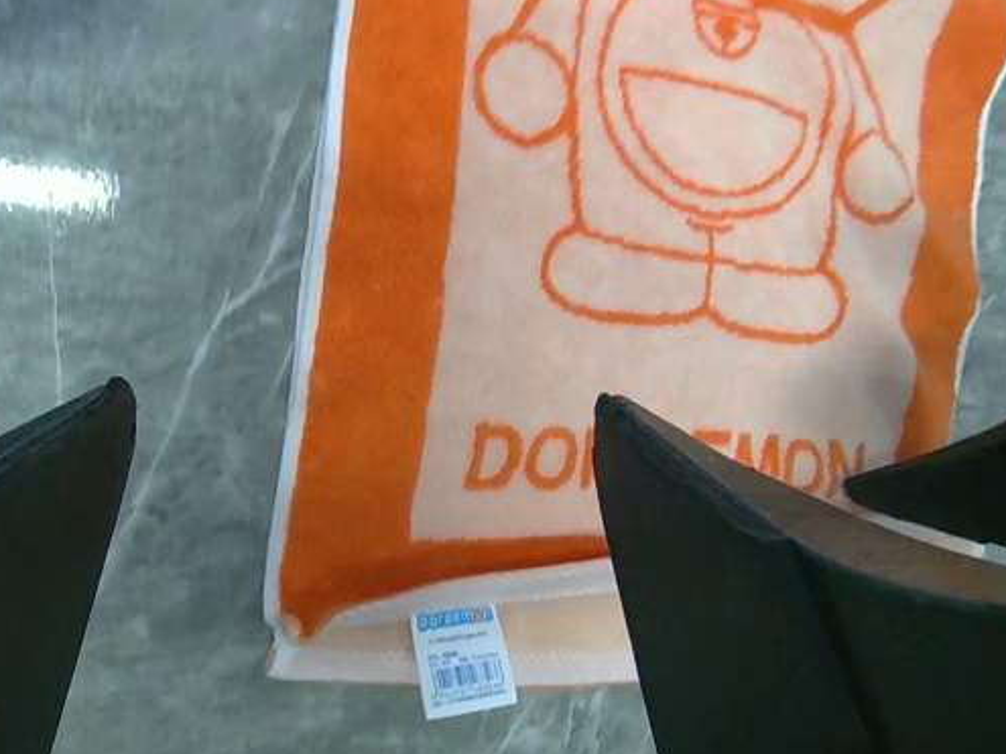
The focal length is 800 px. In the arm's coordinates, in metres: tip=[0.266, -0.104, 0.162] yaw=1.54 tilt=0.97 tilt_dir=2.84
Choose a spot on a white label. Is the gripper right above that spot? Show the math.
White label: at (462, 655)
Where the gripper would land: (226, 374)
Offset right in the picture ≈ 0.083 m
Offset up in the picture ≈ -0.102 m
Picture right, in the arm's axes = (cos(yaw), sin(yaw)) = (cos(1.54), sin(1.54)) = (0.031, 1.000)
Picture up, in the arm's axes = (-sin(yaw), cos(yaw)) = (-1.000, 0.031)
Move = offset right × picture right + offset up × picture up = 0.083 × (0.031, 1.000) + (-0.102) × (-1.000, 0.031) = (0.105, 0.080) m
New position = tip + move = (0.266, -0.104) + (0.105, 0.080) = (0.371, -0.024) m
Length of the move = √(0.105² + 0.080²) = 0.132 m
Lined up (within 0.02 m)? 0.132 ≥ 0.02, so no
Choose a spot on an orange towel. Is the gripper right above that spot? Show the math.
Orange towel: at (655, 124)
Where the gripper would land: (226, 374)
Offset right in the picture ≈ 0.180 m
Offset up in the picture ≈ 0.109 m
Picture right, in the arm's axes = (cos(yaw), sin(yaw)) = (cos(1.54), sin(1.54)) = (0.031, 1.000)
Picture up, in the arm's axes = (-sin(yaw), cos(yaw)) = (-1.000, 0.031)
Move = offset right × picture right + offset up × picture up = 0.180 × (0.031, 1.000) + 0.109 × (-1.000, 0.031) = (-0.103, 0.183) m
New position = tip + move = (0.266, -0.104) + (-0.103, 0.183) = (0.163, 0.079) m
Length of the move = √((-0.103)² + 0.183²) = 0.210 m
Lined up (within 0.02 m)? 0.210 ≥ 0.02, so no
